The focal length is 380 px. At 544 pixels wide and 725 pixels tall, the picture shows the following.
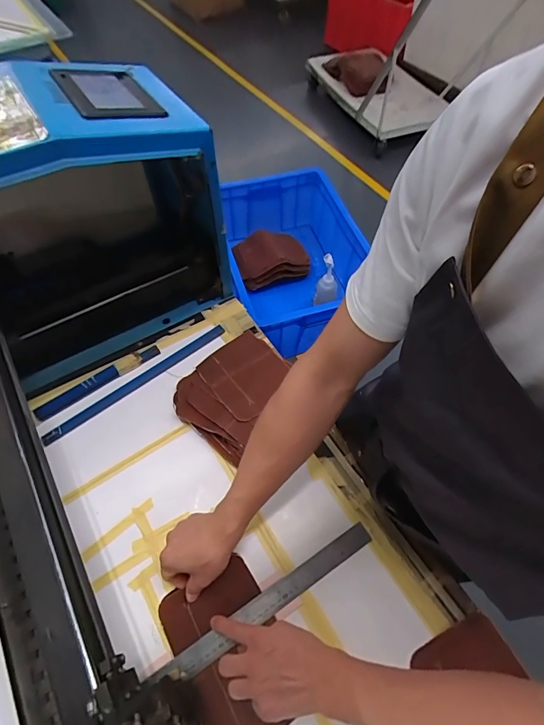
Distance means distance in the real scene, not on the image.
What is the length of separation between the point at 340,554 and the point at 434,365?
0.366m

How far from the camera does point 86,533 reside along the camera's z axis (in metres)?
0.553

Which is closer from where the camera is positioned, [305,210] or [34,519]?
[34,519]

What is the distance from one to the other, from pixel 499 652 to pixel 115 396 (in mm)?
652

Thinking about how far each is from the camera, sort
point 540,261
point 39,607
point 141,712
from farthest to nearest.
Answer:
point 39,607 > point 141,712 > point 540,261

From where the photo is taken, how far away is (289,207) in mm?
1139

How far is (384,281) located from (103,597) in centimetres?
53.7

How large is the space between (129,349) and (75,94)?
39.2cm

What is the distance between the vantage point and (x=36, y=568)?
0.404 meters

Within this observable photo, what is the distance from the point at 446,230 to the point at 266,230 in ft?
3.114

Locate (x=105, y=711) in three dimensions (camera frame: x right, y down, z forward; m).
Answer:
(-0.145, 0.304, 0.331)

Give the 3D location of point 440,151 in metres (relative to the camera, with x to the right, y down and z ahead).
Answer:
(0.115, -0.144, 0.260)

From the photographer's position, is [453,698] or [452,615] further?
[452,615]

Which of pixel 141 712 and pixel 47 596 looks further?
pixel 47 596

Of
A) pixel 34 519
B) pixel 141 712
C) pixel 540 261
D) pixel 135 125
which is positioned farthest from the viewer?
pixel 135 125

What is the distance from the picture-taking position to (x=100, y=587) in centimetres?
51.7

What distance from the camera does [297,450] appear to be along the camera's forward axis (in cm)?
44.2

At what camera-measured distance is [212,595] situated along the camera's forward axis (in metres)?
0.518

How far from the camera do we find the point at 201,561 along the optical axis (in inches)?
18.24

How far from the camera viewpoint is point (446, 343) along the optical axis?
28.3cm

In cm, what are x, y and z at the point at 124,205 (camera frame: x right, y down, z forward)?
(-28.7, -30.6, 74.2)

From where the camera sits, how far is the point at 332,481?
1.937 feet

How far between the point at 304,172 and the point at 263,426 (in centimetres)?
87.6
